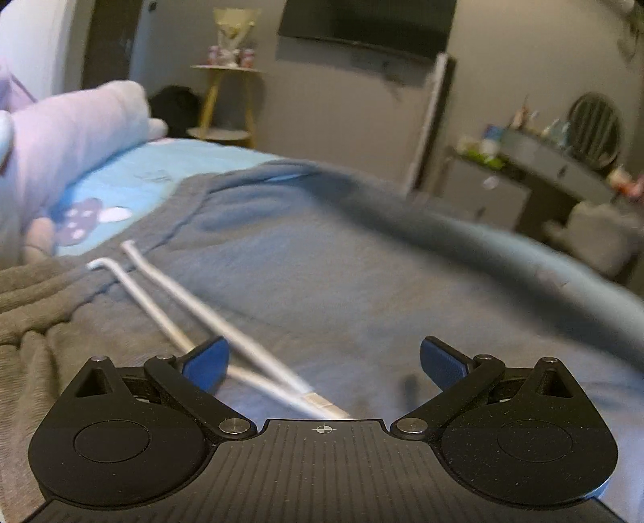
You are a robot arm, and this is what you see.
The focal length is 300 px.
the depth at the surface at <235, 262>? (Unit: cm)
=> Roughly 21.3 centimetres.
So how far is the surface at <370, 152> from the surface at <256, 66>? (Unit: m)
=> Roughly 0.894 metres.
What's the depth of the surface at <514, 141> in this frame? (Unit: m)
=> Roughly 1.131 metres.
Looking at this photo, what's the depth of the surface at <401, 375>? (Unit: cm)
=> Roughly 16.6 centimetres.
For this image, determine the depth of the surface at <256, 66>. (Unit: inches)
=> Roughly 60.2 inches.
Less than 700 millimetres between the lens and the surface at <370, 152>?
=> No.
